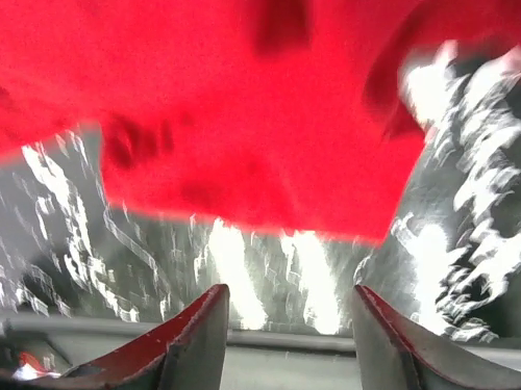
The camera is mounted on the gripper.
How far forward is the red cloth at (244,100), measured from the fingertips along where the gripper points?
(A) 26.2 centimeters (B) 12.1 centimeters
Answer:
B
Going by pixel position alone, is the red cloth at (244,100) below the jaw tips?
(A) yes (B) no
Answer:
B
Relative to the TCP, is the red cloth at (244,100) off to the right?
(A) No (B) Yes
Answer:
A
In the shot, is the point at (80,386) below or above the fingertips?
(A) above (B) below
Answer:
B
